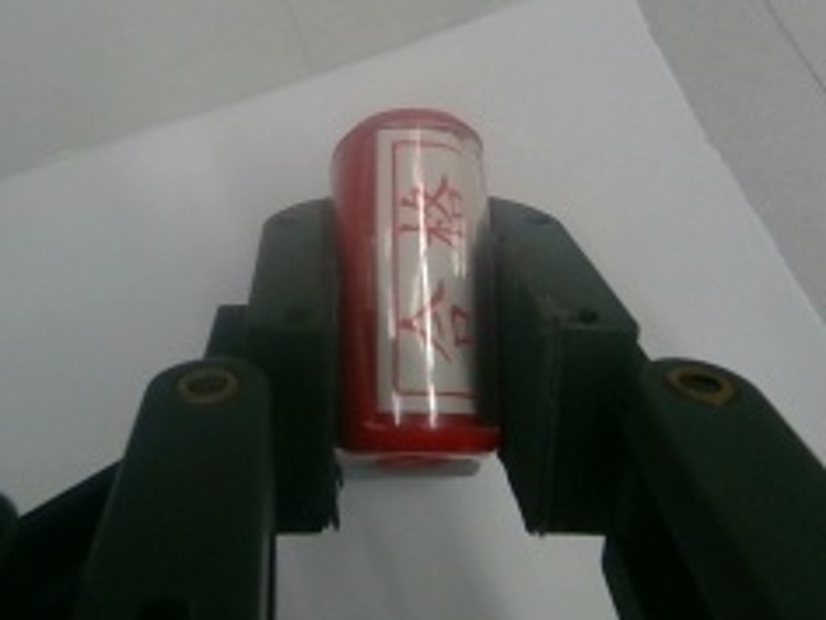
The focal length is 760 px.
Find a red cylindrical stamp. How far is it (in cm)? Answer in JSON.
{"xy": [407, 159], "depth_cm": 9.7}
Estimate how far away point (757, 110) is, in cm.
14.6
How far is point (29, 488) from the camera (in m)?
0.123
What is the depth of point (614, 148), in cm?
14.1
